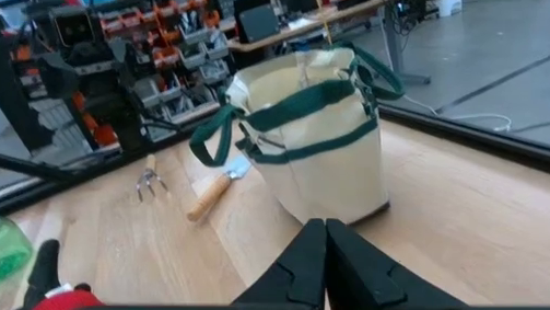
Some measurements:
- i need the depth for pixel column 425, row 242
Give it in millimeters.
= 297
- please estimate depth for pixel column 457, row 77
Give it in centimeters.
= 292.5
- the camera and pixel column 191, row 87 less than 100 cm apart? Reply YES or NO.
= NO
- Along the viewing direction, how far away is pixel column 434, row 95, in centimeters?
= 273.0
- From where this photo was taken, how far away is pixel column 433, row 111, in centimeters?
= 250.5
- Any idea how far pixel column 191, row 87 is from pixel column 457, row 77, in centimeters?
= 216.1
